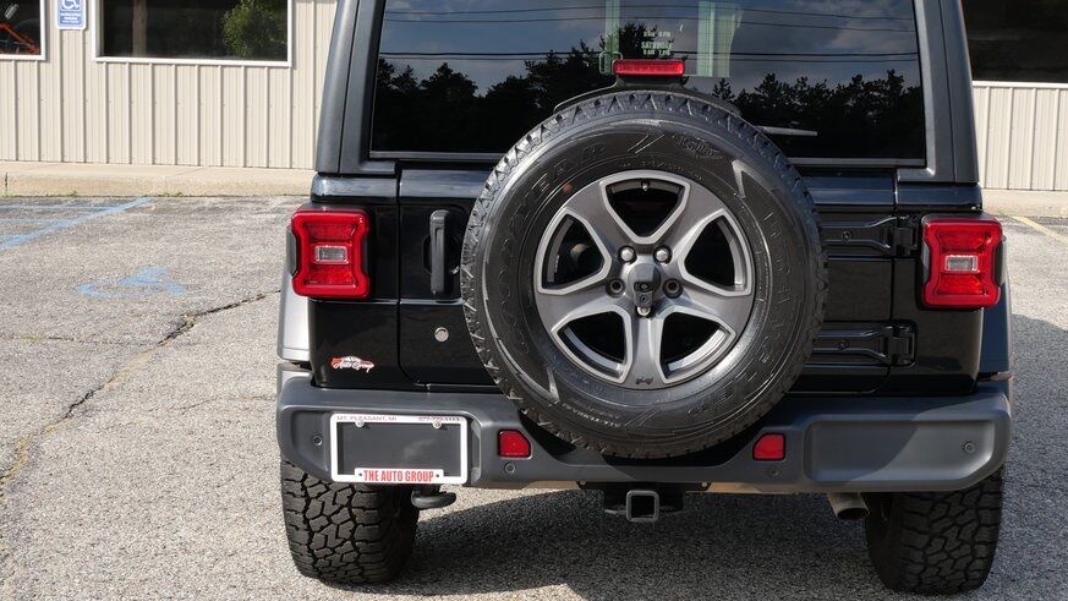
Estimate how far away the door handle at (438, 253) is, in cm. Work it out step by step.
Edge pixels: (438, 209), (437, 296)
True size ≈ 20.4 cm
Size in pixels = √((438 − 437)² + (296 − 209)²) = 87 px
Focal length ≈ 1520 px
Depth = focal length × true size ÷ size in pixels = 1520 × 20.4 ÷ 87 = 356.4 cm
